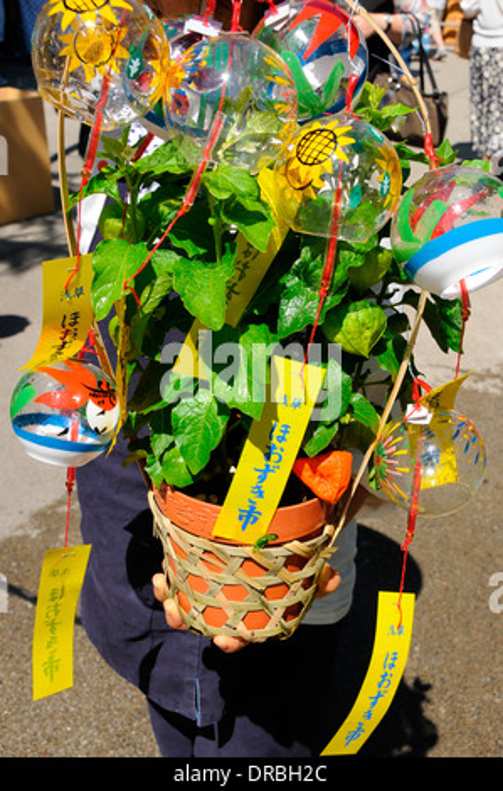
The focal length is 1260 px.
<question>Width of the potted plant seen at x=234, y=392 please.
(A) 0.151m (B) 0.324m</question>
<answer>(B) 0.324m</answer>
<question>Range to the yellow tag with black writing seen at x=238, y=283?
(A) 1.165m (B) 2.353m (C) 0.577m (D) 4.751m</question>
<answer>(A) 1.165m</answer>
<question>Camera-to-potted plant seen at x=234, y=392 range?
(A) 0.454m (B) 0.722m (C) 1.823m (D) 1.147m</question>
<answer>(D) 1.147m</answer>
<question>How long is the yellow tag with black writing seen at x=238, y=283 physically?
(A) 0.093m (B) 0.201m</question>
<answer>(B) 0.201m</answer>
